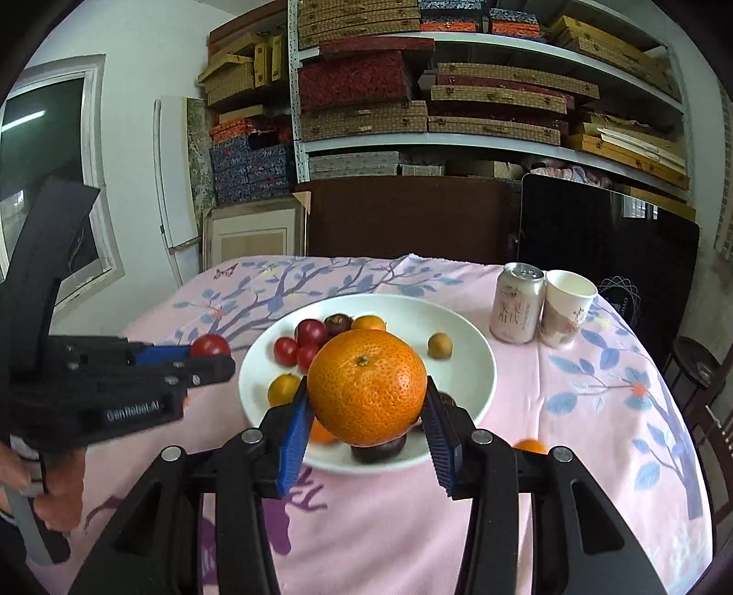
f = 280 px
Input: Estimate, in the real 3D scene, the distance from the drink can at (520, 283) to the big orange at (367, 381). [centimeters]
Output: 27.2 centimeters.
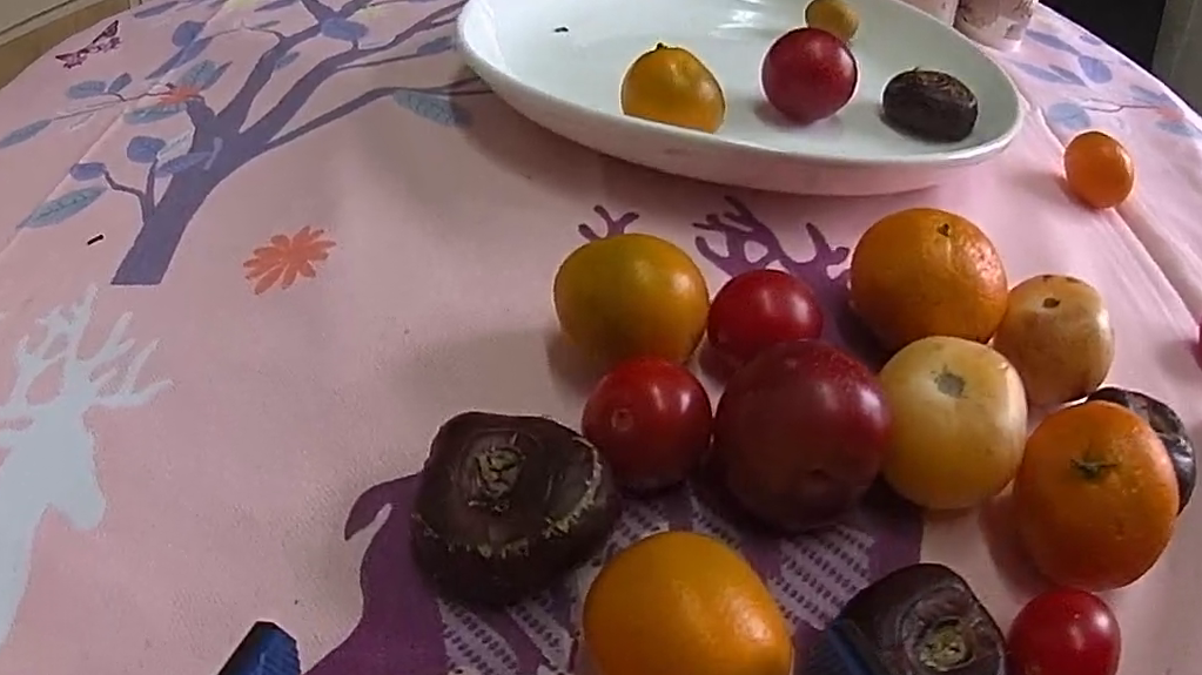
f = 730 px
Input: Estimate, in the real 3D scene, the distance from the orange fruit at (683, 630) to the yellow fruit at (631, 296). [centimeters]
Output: 8.1 centimeters.
